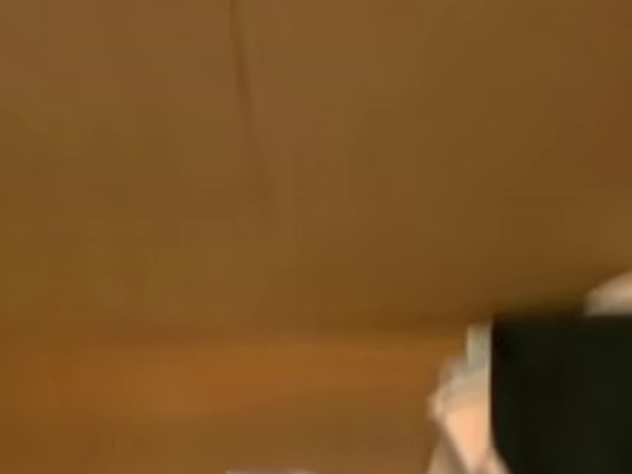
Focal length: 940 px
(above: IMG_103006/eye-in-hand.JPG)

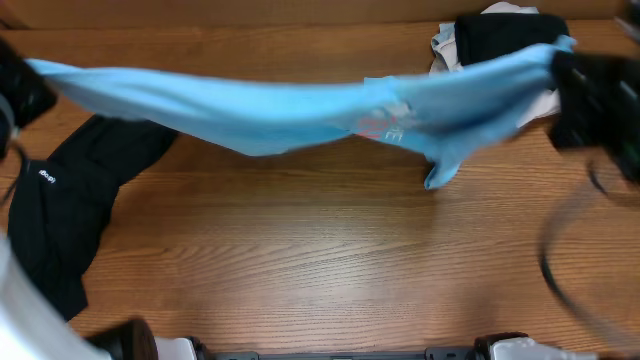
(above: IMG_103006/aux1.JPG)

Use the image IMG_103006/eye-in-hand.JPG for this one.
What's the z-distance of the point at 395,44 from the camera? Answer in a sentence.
The camera sees the point at 395,44 at a depth of 23.2 inches.

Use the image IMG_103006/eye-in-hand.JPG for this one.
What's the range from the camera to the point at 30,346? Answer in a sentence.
The point at 30,346 lies at roughly 33.2 inches from the camera.

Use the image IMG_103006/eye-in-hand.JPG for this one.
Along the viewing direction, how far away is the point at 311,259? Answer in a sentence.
The distance between the lens and the point at 311,259 is 29.3 inches.

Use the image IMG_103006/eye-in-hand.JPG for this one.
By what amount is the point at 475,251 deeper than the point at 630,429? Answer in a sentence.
From the viewpoint, the point at 475,251 is farther than the point at 630,429 by approximately 6.7 inches.

